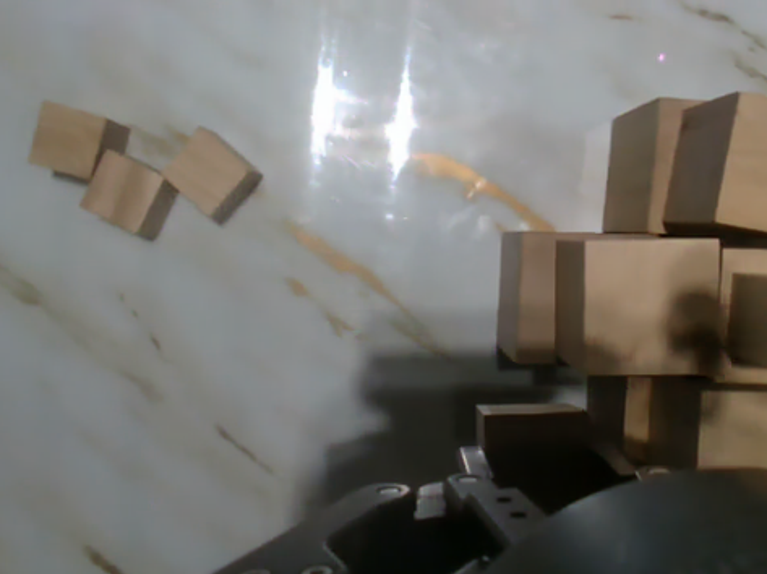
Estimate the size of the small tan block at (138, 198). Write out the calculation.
Actual size ≈ 3.6 cm
Edge pixels: (95, 177), (167, 213)
Apparent size = √((167 − 95)² + (213 − 177)²) = 80 px
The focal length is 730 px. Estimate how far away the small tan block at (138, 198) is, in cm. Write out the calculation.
Depth = focal length × actual size ÷ apparent size = 730 × 3.6 ÷ 80 = 32.9 cm
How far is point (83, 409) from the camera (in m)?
0.374
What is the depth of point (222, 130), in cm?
36.5
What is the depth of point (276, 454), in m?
0.379
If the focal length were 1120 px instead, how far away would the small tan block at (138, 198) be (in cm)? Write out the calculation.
Depth = focal length × actual size ÷ apparent size = 1120 × 3.6 ÷ 80 = 50.4 cm
